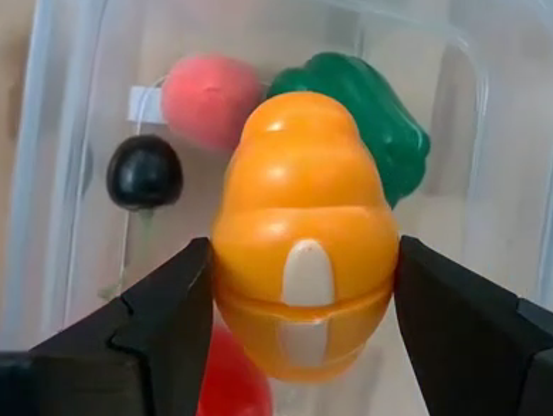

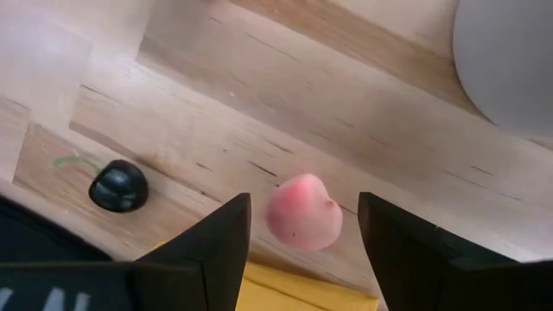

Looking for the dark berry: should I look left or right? left
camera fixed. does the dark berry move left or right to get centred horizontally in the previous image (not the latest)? right
